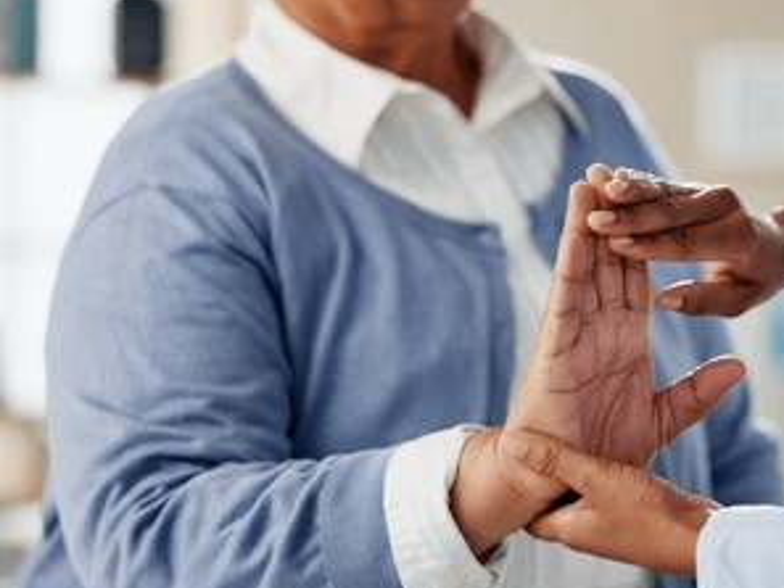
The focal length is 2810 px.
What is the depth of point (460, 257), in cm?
189.6
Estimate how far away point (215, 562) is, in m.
1.761
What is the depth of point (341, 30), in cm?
193.0
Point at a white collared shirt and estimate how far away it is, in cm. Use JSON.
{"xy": [463, 191], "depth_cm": 193.8}
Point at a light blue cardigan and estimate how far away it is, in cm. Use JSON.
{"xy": [291, 388], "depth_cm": 184.9}
